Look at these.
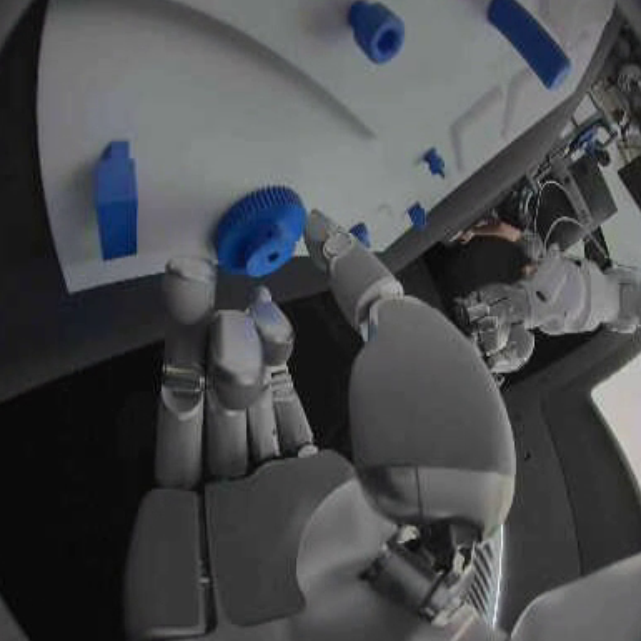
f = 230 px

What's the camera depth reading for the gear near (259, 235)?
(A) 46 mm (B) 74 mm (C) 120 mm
C
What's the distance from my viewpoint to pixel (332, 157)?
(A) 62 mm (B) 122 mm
B
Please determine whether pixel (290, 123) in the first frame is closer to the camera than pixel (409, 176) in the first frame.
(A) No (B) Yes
B
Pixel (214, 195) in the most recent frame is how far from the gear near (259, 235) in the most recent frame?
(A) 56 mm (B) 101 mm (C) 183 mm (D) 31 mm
D
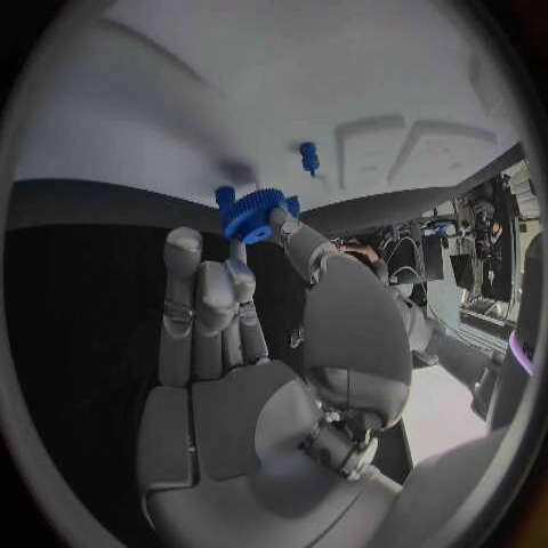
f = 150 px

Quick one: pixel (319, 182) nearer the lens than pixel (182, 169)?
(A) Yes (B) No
B
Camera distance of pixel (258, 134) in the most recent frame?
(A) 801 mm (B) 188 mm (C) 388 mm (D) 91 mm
D
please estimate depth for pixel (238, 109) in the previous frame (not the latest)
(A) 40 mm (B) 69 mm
B
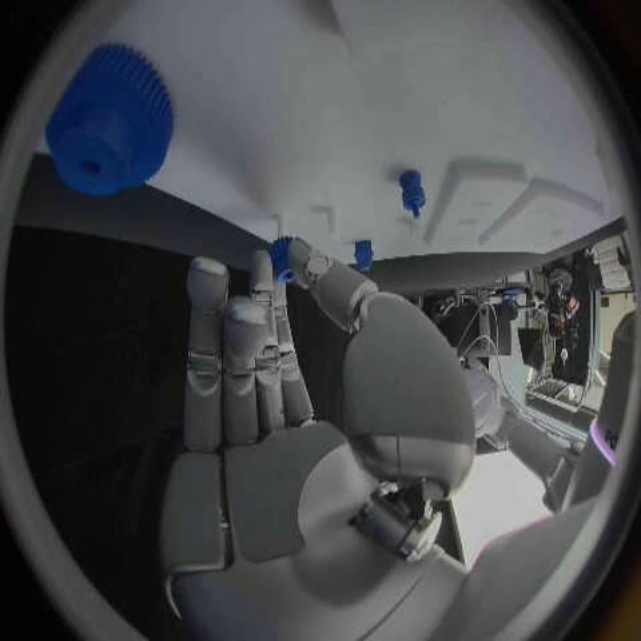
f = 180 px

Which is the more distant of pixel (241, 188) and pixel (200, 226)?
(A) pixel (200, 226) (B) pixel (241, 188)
A
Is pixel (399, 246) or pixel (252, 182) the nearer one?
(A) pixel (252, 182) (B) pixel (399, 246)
A
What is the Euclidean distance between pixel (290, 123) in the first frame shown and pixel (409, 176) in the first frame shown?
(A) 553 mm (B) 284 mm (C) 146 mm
C
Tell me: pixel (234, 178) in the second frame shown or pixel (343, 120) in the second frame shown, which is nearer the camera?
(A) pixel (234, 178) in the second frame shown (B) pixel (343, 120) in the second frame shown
B
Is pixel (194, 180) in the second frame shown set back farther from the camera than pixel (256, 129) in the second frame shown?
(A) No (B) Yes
B
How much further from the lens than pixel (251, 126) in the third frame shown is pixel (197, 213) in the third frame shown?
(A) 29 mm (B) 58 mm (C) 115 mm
B
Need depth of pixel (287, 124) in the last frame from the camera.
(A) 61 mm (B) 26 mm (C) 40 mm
A
